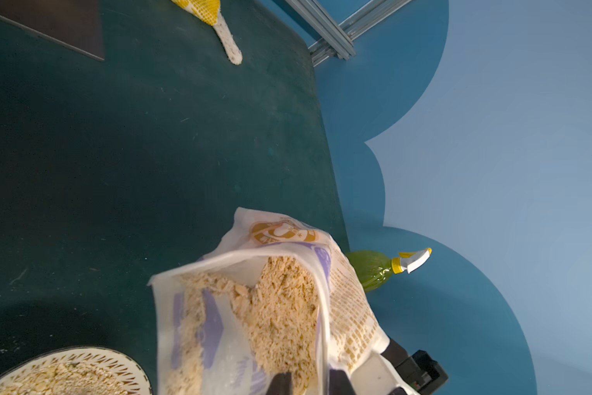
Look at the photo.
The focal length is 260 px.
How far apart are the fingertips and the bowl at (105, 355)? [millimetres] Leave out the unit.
191
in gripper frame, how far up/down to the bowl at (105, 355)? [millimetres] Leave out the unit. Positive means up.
-82
